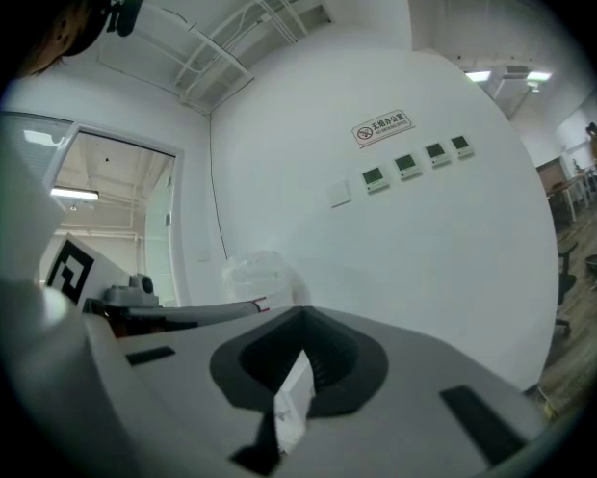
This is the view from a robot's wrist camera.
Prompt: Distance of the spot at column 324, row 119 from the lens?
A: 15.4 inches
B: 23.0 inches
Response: B

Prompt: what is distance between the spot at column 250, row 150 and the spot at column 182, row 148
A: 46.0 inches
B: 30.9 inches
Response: B

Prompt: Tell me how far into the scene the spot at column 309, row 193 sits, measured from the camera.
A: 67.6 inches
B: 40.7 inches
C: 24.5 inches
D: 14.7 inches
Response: C

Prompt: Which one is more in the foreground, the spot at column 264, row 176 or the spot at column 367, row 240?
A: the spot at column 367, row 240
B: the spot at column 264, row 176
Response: A

